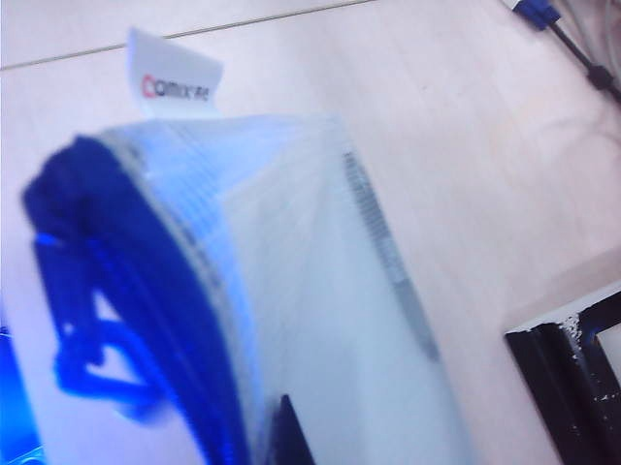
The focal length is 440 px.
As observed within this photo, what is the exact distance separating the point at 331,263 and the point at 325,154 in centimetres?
9.8

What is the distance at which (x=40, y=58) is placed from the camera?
336 mm

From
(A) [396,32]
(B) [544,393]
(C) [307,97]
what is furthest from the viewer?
(A) [396,32]

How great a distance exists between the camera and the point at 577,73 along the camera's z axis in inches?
17.83

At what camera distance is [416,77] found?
407mm

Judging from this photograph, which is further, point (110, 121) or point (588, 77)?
point (588, 77)

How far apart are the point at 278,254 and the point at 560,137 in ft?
0.962

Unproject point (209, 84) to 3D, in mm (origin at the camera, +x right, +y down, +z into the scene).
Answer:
(-88, -121, 365)

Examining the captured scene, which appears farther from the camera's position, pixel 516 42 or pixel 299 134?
pixel 516 42

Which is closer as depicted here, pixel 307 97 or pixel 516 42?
pixel 307 97

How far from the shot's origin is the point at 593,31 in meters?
0.470

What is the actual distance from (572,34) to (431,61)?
0.570 feet

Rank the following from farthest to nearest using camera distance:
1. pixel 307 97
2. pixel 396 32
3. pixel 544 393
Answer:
1. pixel 396 32
2. pixel 307 97
3. pixel 544 393

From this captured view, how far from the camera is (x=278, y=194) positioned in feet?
1.210

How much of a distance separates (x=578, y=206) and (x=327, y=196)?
231 mm

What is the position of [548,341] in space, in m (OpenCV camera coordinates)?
(0.169, 0.081, 0.323)

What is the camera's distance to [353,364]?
0.346m

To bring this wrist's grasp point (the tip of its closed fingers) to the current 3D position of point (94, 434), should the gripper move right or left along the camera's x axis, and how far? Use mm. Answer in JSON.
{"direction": "left", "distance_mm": 128}

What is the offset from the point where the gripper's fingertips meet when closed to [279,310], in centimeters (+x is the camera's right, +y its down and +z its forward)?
(-1.9, 2.5, 24.7)

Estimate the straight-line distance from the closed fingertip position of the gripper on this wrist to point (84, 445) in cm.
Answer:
23.9

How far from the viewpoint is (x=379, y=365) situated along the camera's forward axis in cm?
34.9

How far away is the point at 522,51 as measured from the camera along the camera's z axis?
444 mm

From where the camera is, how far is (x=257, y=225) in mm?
355

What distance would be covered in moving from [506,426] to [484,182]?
19.9cm

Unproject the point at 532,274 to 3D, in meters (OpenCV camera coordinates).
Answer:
(0.182, 0.037, 0.374)

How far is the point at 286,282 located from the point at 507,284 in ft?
0.600

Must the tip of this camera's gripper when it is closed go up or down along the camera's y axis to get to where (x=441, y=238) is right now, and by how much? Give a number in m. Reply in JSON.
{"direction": "up", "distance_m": 0.031}
